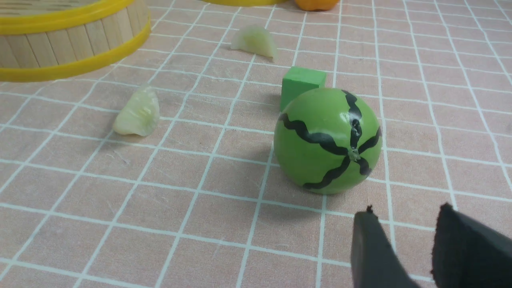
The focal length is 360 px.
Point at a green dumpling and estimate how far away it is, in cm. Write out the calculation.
Position in the image: (138, 114)
Edge pixels: (126, 104), (156, 127)
Size in the image = √((156 - 126)² + (127 - 104)²) = 38 px
True size ≈ 3.3 cm
Depth = focal length × true size / size in the image = 360 × 3.3 / 38 = 31.3 cm
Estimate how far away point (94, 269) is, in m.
0.232
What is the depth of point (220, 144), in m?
0.318
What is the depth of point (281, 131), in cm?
25.1
